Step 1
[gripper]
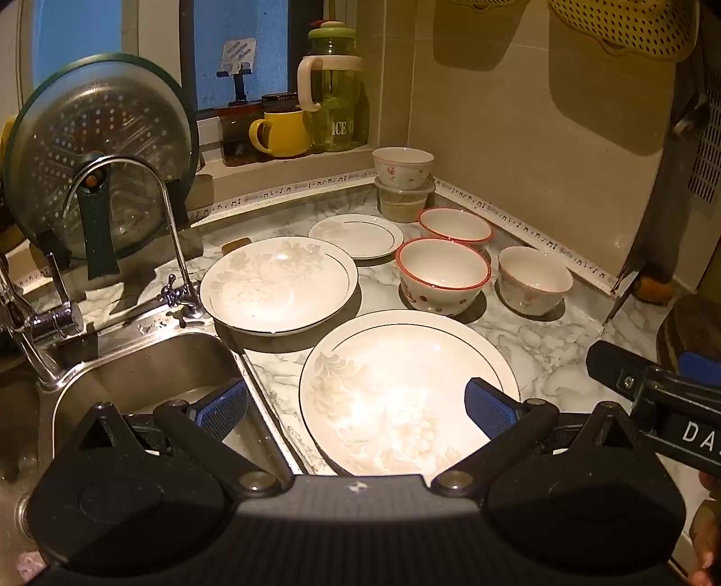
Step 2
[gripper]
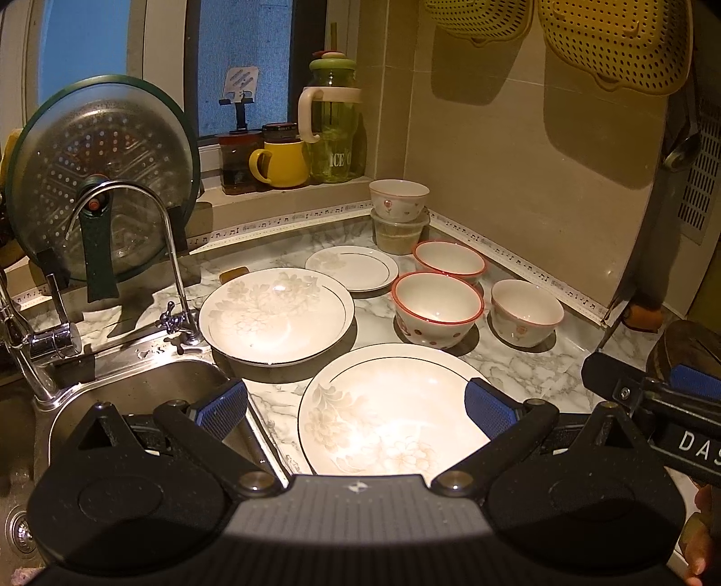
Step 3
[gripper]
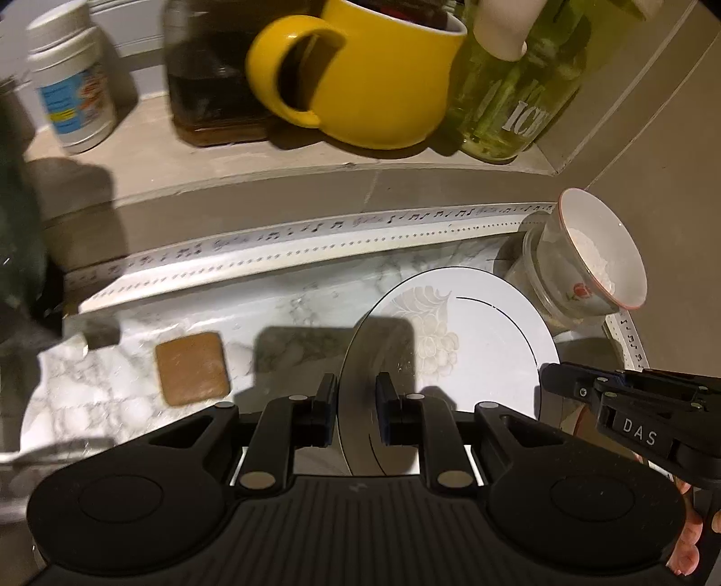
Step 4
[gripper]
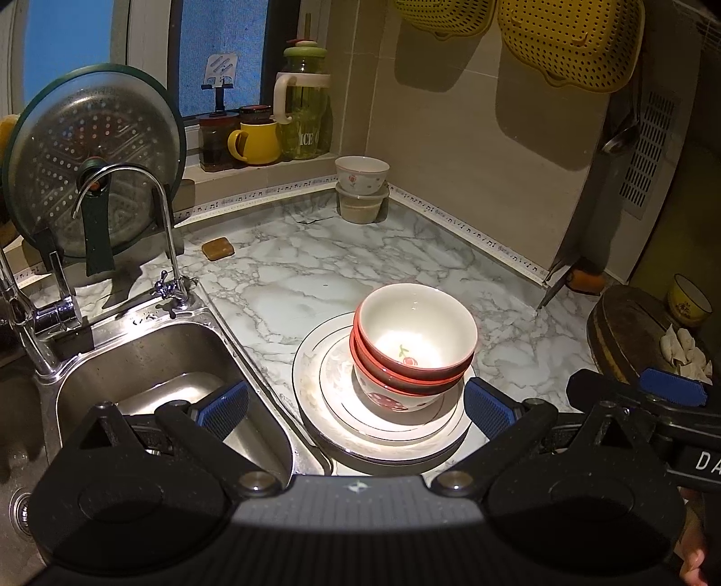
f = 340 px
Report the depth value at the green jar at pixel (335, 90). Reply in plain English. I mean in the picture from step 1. The green jar at pixel (335, 90) sits about 52.5 cm away.
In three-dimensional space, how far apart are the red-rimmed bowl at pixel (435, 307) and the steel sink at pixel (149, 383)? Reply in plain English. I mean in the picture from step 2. Straight line: 42.8 cm.
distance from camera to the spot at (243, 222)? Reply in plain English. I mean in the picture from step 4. Looks like 62.9 cm.
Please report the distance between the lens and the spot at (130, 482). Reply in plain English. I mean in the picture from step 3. Estimated at 4.9 cm.
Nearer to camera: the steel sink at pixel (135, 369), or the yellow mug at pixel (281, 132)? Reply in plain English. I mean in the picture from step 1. The steel sink.
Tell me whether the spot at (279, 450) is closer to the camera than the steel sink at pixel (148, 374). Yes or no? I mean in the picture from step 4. yes
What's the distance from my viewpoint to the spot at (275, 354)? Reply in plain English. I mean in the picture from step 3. Its depth is about 24.5 cm.
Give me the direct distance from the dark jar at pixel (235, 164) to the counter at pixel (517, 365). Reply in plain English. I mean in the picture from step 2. Around 54.3 cm, point to point.
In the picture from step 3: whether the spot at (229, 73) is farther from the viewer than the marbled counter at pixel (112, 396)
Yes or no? no
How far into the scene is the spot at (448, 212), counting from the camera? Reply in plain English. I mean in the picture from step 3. Somewhere near 25.8 cm.
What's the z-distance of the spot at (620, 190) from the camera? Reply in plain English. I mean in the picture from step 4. About 52.7 cm.
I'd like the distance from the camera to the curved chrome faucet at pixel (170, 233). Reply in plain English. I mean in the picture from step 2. Around 35.3 cm.
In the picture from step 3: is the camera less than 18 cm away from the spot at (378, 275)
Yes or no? no
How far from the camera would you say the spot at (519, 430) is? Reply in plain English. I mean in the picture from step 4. It's about 7.5 cm away.
